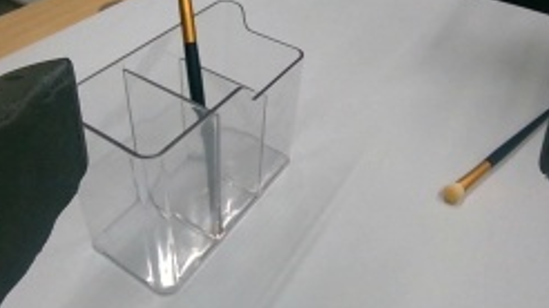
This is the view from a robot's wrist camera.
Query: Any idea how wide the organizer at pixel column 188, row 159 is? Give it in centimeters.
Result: 14.6 centimeters.
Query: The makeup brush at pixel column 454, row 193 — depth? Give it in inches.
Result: 12.3 inches.
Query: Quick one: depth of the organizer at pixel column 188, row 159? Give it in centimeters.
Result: 20.8 centimeters.
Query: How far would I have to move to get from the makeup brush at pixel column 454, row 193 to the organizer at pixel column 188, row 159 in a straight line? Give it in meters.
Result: 0.187 meters.
